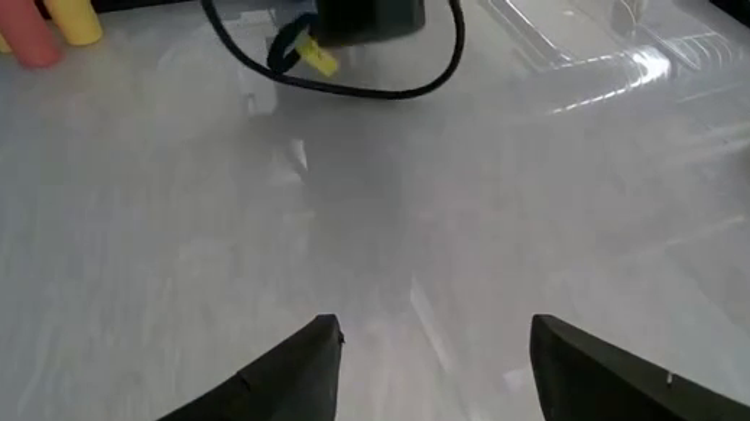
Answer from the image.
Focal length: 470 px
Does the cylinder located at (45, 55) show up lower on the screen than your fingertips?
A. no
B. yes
A. no

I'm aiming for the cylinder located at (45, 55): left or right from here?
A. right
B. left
B. left

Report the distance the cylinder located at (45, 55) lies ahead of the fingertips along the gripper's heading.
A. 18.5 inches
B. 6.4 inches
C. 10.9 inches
C. 10.9 inches

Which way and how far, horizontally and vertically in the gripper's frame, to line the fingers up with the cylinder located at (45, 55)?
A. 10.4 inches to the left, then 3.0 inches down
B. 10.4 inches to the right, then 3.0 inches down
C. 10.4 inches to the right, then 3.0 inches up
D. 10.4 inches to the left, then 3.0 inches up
D. 10.4 inches to the left, then 3.0 inches up

